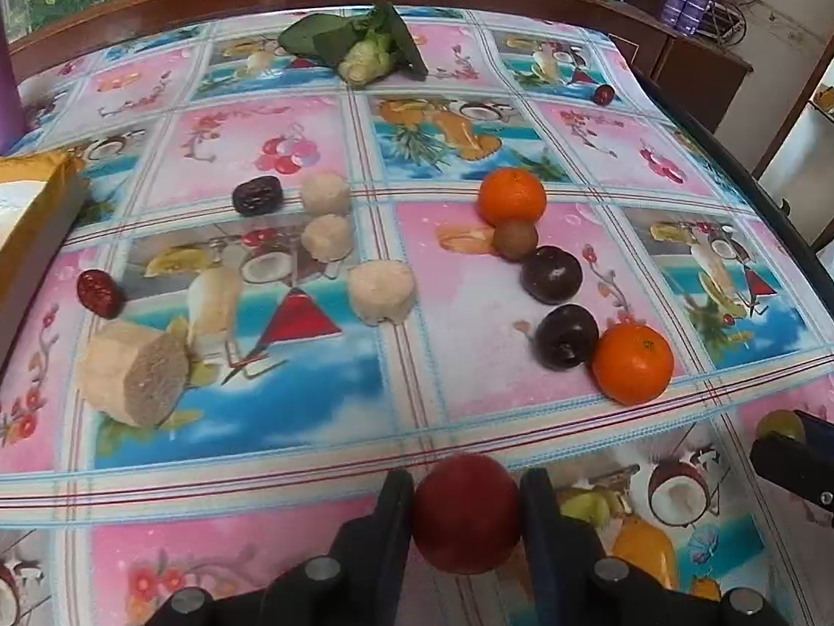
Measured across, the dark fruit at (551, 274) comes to 0.028 m.
